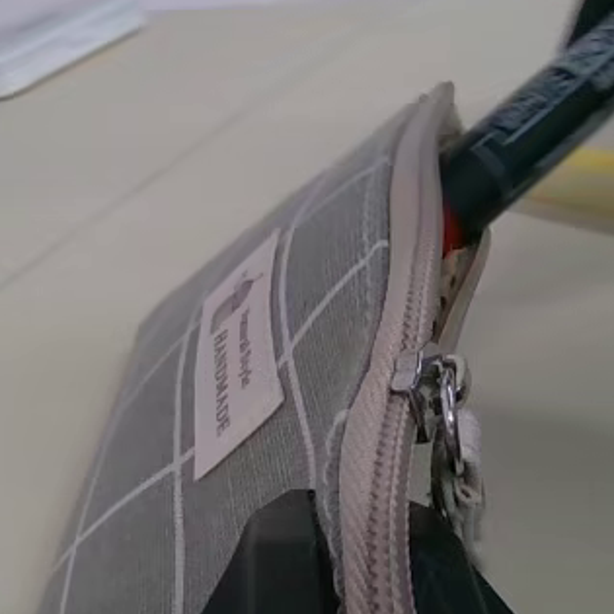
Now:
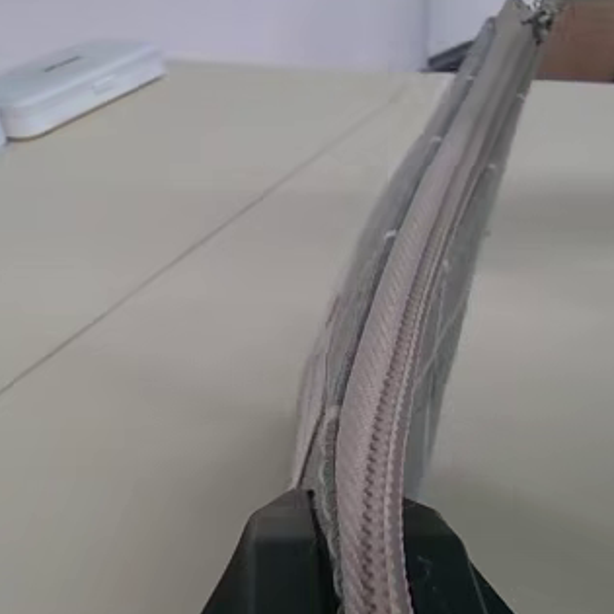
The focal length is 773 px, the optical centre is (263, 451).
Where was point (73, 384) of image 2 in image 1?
[11, 319]
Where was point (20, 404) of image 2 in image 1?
out of view
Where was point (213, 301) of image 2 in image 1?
[158, 230]
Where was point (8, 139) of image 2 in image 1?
out of view
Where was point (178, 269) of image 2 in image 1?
[129, 204]
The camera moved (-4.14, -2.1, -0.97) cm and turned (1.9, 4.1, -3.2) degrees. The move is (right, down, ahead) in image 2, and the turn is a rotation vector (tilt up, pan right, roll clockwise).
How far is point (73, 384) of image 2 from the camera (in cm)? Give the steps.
In image 1: (11, 319)
Lens distortion: small
With the camera's turn undone = (11, 319) rotated by (-1.9, -4.1, 3.2) degrees = (-43, 326)
Disparity in x = -43 − 73 = -116 px
Pixels from centre = -43 − 263 = -306 px
Depth = (focal length × move right − pixels from centre × move ahead) ÷ disparity = (773 × (-4.14) − (-306) × (-0.97)) ÷ (-116) = (-3200.22 − 296.82) ÷ (-116) = -3497.04 ÷ (-116) = 30.1 cm
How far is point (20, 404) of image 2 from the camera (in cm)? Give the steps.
In image 1: out of view, so can't triangulate
Depth by eye ≈ 29.2 cm
